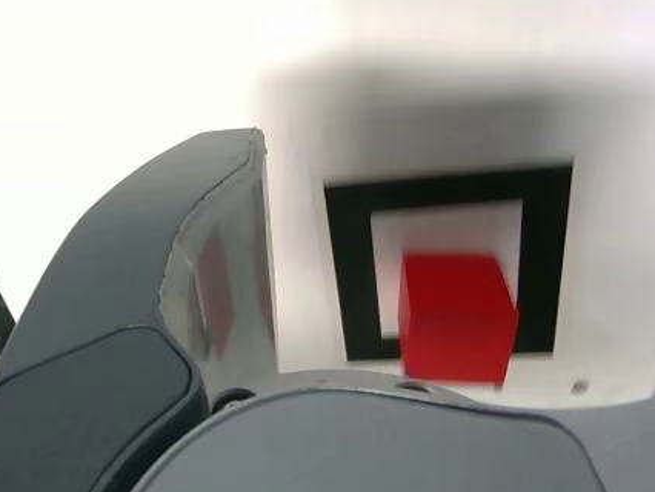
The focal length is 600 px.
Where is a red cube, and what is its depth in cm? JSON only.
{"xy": [457, 315], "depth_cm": 22.2}
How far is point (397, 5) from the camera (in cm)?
20.9
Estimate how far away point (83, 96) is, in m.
0.242
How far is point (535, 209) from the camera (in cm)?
24.4
